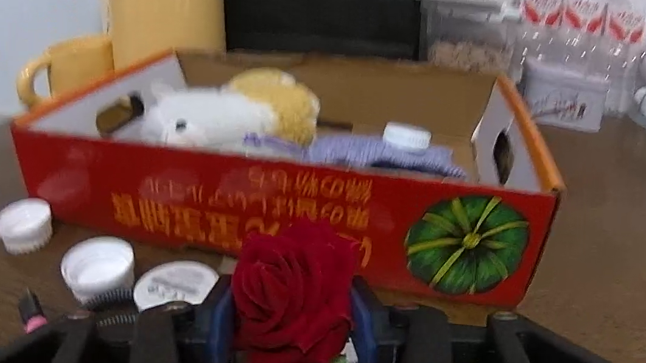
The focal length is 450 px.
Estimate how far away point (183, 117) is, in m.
0.274
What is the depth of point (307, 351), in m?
0.113
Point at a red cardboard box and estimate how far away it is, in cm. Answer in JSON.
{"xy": [468, 238], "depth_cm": 19.8}
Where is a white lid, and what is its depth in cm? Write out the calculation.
Position in the image: (404, 136)
Opposite edges: (384, 131), (430, 143)
Span in pixels = √((430 − 384)² + (143 − 131)²) = 48 px
True span ≈ 3.0 cm
Distance from the camera = focal length × true span ÷ span in pixels = 450 × 3.0 ÷ 48 = 28.1 cm
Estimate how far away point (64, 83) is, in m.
0.500
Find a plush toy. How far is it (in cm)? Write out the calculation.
Position in the image: (262, 100)
Opposite edges: (143, 118), (318, 104)
Span in pixels = √((318 − 143)² + (118 − 104)²) = 176 px
True span ≈ 11.8 cm
Distance from the camera = focal length × true span ÷ span in pixels = 450 × 11.8 ÷ 176 = 30.2 cm
